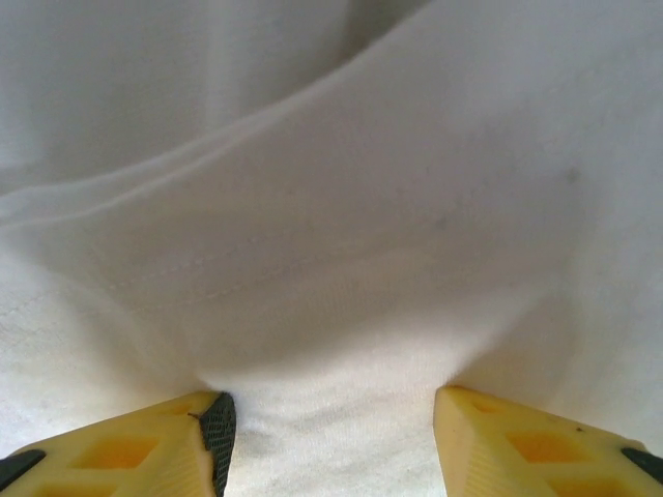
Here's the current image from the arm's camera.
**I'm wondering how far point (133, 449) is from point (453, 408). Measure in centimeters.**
The distance separating point (453, 408) and point (133, 449) is roughly 6.0 cm.

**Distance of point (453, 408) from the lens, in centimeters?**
From the lens, point (453, 408) is about 8.0 cm away.

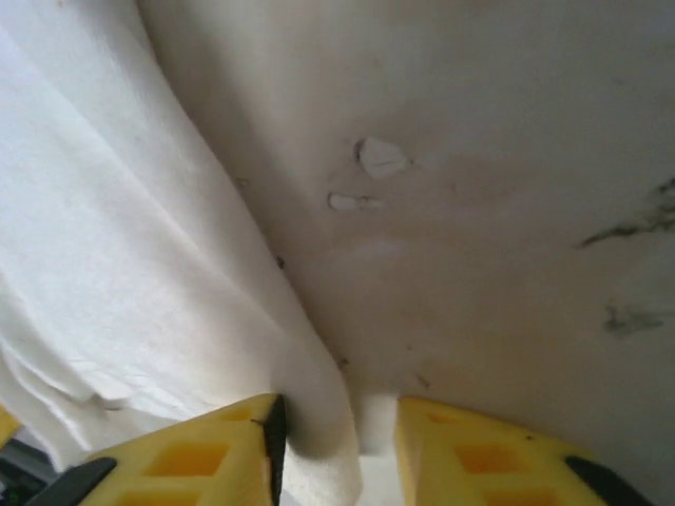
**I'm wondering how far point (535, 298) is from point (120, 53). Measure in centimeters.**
The distance separating point (120, 53) and point (535, 298) is roughly 8.2 cm.

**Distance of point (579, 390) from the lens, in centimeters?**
From the lens, point (579, 390) is about 6.5 cm away.

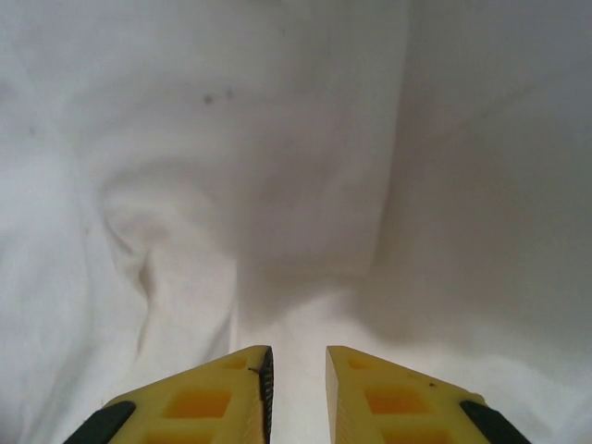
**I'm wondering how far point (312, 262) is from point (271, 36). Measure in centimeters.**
The distance separating point (271, 36) and point (312, 262) is roughly 6.4 cm.

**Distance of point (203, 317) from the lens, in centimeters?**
From the lens, point (203, 317) is about 13.1 cm away.

